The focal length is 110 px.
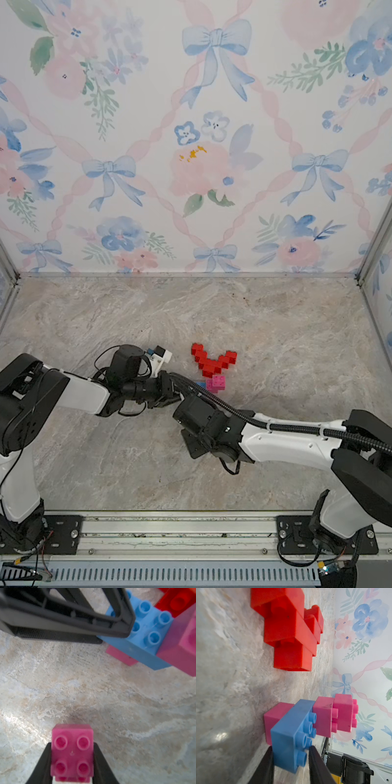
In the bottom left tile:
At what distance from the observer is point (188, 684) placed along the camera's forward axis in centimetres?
14.1

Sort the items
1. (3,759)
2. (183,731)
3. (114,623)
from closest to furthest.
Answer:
(114,623), (3,759), (183,731)

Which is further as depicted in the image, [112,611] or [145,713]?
[145,713]

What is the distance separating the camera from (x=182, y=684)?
140 mm

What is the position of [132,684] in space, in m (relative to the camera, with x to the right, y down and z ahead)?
(0.036, -0.001, 0.132)

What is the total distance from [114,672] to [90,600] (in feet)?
0.277

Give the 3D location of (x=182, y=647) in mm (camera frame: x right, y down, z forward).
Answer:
(48, -21, 77)

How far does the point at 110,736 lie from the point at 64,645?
0.108m

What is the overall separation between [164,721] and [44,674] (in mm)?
139

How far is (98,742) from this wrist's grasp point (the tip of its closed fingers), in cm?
3.5

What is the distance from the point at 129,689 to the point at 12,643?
0.143m

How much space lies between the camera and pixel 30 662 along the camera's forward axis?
11.4cm

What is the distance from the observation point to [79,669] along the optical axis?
0.123m

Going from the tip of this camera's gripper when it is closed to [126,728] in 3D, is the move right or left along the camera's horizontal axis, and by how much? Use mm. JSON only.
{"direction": "right", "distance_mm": 48}

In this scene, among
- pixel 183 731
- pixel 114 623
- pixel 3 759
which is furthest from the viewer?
pixel 183 731

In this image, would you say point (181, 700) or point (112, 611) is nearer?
point (112, 611)

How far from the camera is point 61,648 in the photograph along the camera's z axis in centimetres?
12.1

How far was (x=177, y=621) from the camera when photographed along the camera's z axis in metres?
0.090

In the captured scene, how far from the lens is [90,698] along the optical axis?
0.123 metres

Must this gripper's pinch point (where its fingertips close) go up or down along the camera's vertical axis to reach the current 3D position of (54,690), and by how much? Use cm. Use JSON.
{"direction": "up", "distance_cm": 4.6}

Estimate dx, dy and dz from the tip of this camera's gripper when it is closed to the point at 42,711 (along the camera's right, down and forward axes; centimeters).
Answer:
(-4.3, -2.4, 2.0)

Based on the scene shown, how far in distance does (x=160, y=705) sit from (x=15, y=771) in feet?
0.565

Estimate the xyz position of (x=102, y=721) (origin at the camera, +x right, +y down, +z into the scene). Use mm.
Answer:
(4, 36, 124)

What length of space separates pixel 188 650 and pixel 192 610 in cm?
2.5

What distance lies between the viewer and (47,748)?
80 mm

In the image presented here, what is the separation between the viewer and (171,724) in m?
0.135

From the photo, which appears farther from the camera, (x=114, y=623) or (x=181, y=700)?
(x=181, y=700)
